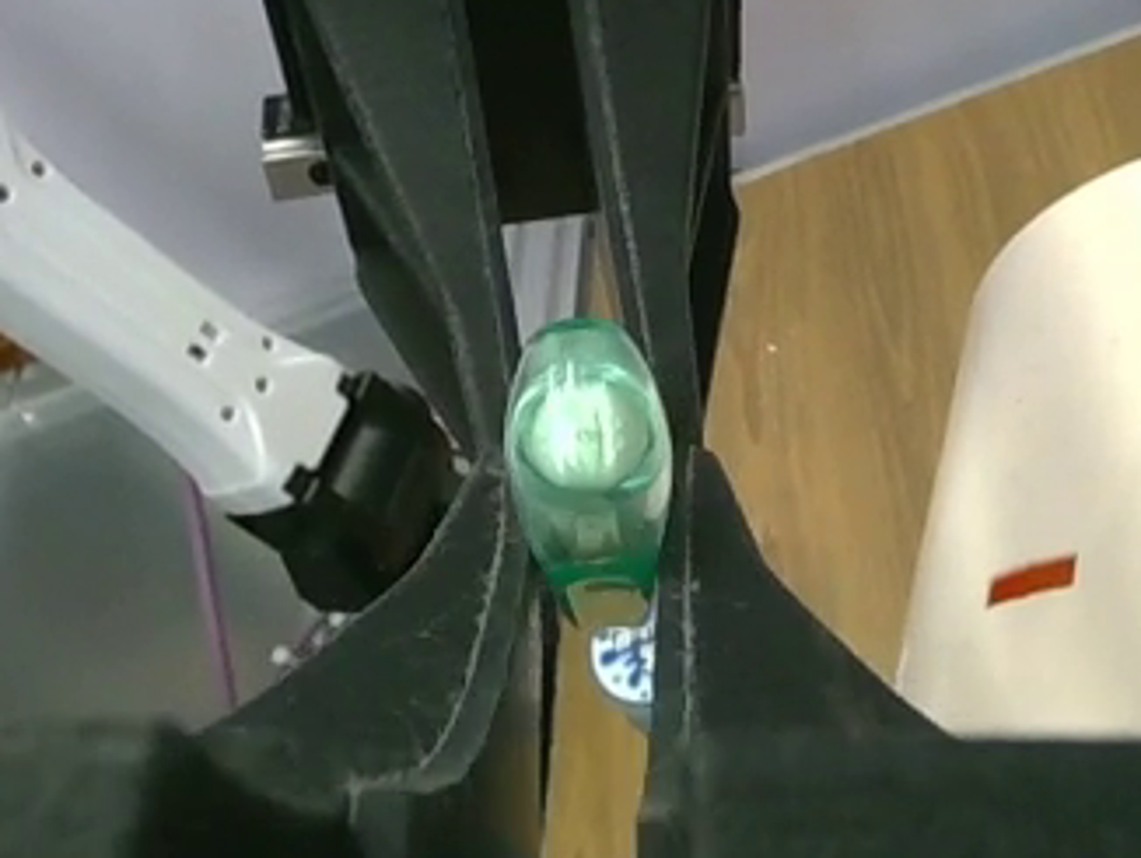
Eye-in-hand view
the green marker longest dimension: 0.026 metres
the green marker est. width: 0.013 metres
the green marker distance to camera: 0.114 metres
